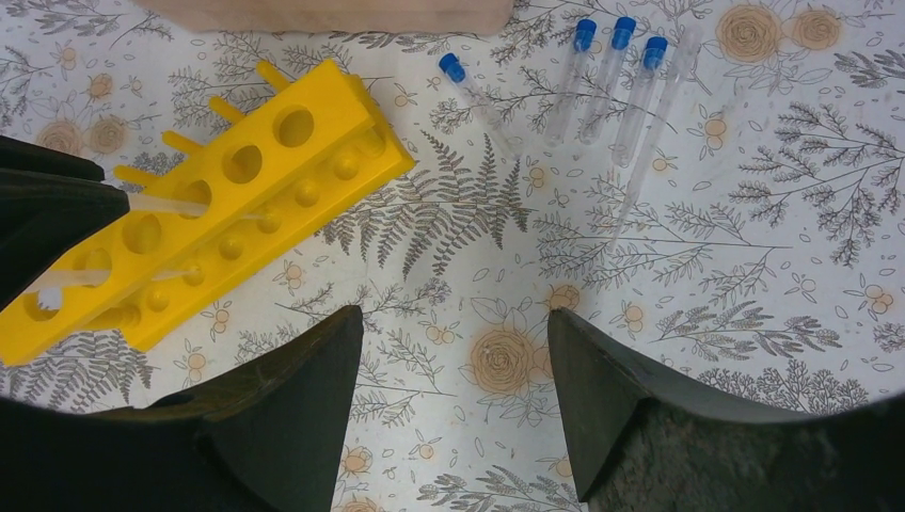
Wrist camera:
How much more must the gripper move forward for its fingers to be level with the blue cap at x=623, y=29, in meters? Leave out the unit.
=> 0.222
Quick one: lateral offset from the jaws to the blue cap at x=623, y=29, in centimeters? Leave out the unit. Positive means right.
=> 10.8
